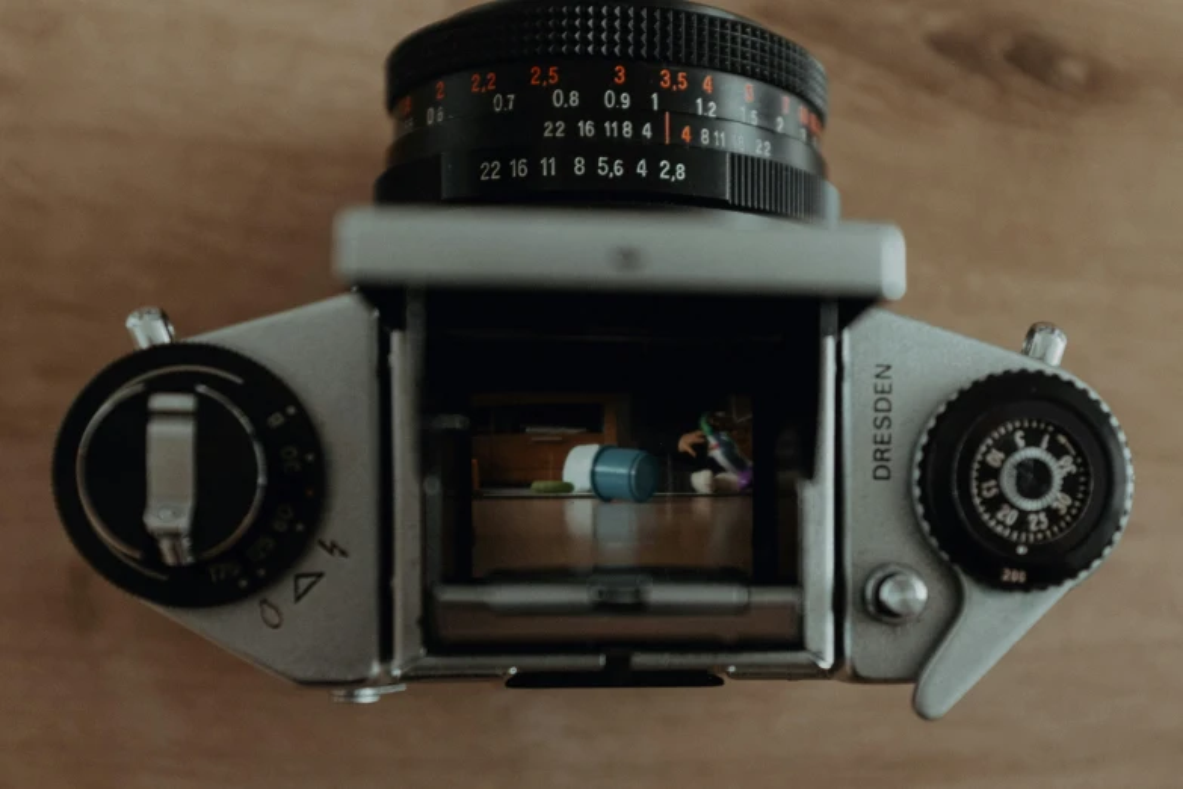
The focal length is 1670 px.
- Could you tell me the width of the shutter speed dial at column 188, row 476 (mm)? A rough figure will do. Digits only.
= 33
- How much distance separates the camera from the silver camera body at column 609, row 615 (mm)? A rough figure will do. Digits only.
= 202
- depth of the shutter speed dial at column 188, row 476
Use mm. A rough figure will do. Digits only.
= 198
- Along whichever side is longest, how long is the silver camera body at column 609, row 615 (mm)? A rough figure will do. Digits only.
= 132
